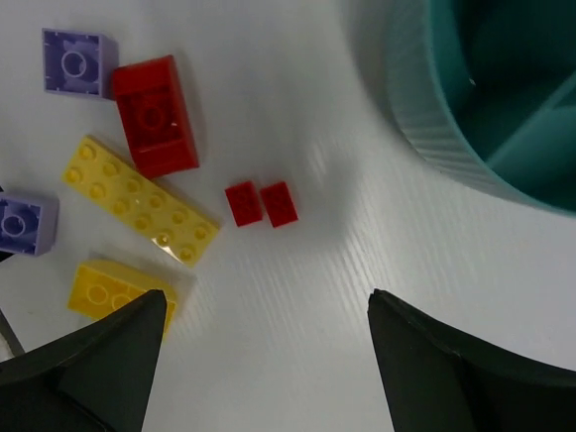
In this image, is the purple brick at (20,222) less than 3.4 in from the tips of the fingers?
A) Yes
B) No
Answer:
B
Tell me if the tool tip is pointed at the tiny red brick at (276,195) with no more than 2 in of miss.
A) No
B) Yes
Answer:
B
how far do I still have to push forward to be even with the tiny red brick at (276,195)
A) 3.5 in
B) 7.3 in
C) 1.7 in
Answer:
A
